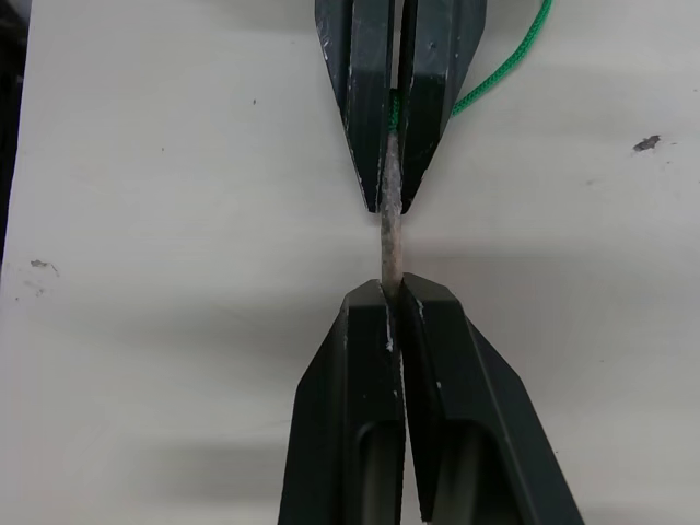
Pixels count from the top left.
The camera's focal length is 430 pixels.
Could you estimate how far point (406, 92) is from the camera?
Approximately 0.083 m.
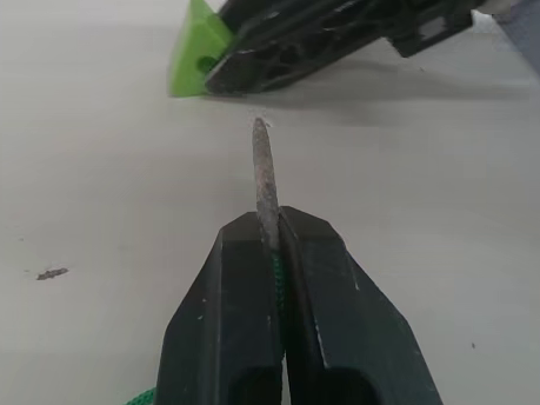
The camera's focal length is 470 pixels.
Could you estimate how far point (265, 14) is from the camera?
Approximately 0.160 m.
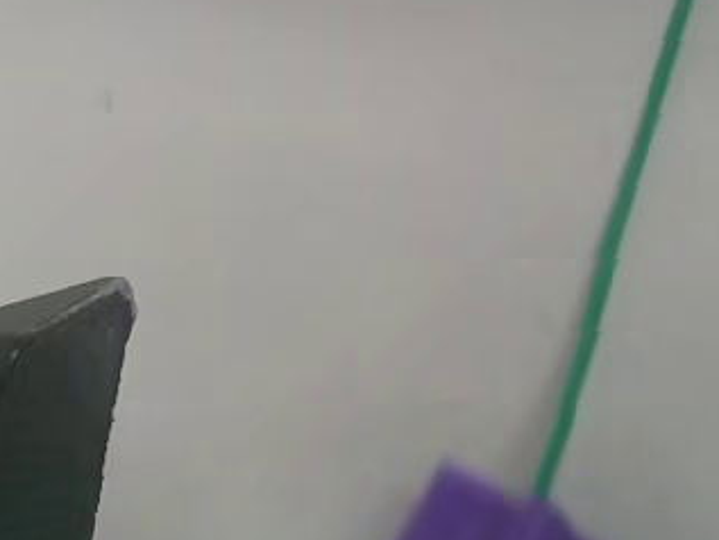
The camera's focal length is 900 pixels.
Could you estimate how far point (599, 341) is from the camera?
Approximately 0.149 m.
